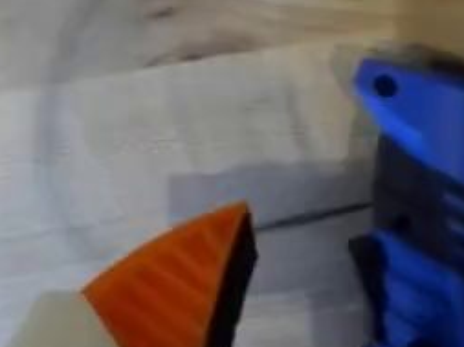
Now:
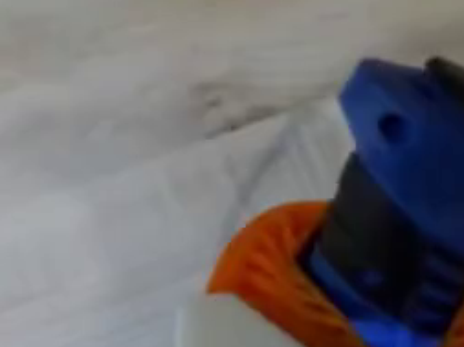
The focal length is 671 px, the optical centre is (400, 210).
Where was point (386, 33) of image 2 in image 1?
out of view
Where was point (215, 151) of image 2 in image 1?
[158, 87]
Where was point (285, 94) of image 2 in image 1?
[276, 17]
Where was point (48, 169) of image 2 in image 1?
out of view
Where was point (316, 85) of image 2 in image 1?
[327, 11]
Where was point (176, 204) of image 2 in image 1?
[92, 156]
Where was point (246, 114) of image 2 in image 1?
[212, 38]
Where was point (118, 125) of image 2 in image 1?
[2, 21]
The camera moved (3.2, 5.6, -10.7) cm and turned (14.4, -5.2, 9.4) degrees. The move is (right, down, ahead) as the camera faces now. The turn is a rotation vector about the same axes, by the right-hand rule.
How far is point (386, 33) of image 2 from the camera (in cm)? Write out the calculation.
Same point in image 1: out of view, so can't triangulate
Estimated depth ~ 32.7 cm
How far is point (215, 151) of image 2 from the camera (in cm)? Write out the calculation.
Same point in image 1: (158, 87)
Lens distortion: small
With the camera's turn undone = (158, 87) rotated by (-14.4, 5.2, -9.4) degrees = (224, 292)
Disparity in y = 292 - 151 = 141 px
Pixels from centre = 292 - 210 = 82 px
Depth = (focal length * move down - pixels from centre * move ahead) / disparity = (671 * 5.6 - 82 * (-10.7)) / 141 = (3757.6 - (-877.4)) / 141 = 4635 / 141 = 32.9 cm
